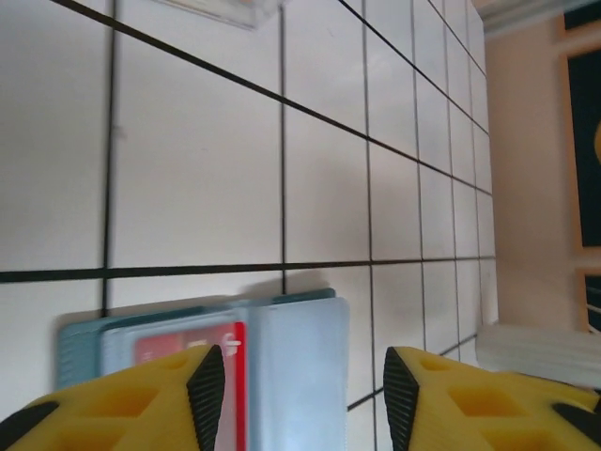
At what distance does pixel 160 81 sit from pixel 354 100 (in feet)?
0.545

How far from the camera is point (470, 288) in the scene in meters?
0.479

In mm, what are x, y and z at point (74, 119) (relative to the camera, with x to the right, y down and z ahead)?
(-82, -40, 135)

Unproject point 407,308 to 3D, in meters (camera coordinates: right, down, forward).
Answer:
(0.098, 0.073, 0.334)

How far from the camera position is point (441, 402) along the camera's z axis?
0.063 metres

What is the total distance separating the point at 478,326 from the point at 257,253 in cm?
41.5

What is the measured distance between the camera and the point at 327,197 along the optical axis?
25.2 centimetres

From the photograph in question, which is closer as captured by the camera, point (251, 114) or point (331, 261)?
point (251, 114)

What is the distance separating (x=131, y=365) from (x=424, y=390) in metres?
0.111

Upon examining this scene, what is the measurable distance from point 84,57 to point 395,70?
28.2cm

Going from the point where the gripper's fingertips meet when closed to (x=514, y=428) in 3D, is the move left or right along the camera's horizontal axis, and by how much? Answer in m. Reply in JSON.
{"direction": "right", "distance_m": 0.032}

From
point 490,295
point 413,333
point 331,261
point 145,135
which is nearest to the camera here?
point 145,135

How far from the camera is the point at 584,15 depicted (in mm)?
585

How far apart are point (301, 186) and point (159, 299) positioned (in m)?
0.112

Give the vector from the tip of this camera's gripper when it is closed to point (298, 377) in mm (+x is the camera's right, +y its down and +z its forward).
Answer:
(-2, 44, 100)

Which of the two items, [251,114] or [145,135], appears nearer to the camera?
[145,135]

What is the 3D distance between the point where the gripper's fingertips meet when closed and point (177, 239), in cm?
9.4

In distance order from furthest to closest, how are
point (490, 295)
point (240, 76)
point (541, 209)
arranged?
point (541, 209)
point (490, 295)
point (240, 76)

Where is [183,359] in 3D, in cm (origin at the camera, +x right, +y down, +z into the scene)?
(-2.5, 2.9, 8.1)

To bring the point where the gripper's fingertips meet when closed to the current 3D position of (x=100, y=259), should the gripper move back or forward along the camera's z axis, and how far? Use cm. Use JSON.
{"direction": "forward", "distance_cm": 4.6}

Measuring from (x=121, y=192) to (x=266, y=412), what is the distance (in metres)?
0.122

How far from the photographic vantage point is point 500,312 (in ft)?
2.068

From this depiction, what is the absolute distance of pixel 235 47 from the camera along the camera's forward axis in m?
0.197

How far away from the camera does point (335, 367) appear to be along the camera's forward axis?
0.213 m

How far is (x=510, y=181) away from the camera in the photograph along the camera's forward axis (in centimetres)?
63.5

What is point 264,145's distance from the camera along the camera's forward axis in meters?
0.209

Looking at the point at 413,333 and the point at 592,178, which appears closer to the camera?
the point at 413,333
